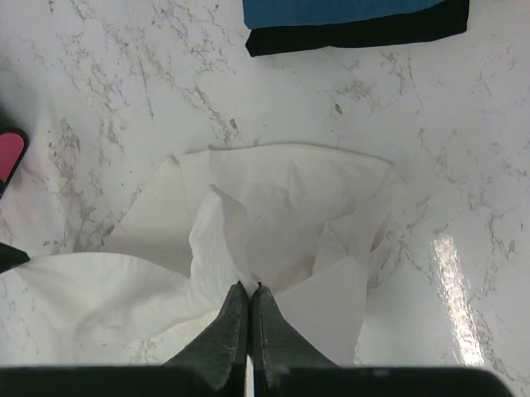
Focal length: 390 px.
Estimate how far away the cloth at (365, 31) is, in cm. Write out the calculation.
Actual size ≈ 22.4 cm
Edge pixels: (248, 49), (467, 16)
Size in the image = √((467 − 248)² + (49 − 16)²) = 221 px
Distance from the camera = focal length × actual size ÷ size in the image = 390 × 22.4 ÷ 221 = 39.5 cm
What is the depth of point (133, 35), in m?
0.526
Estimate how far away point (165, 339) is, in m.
0.537
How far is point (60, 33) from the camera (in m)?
0.572
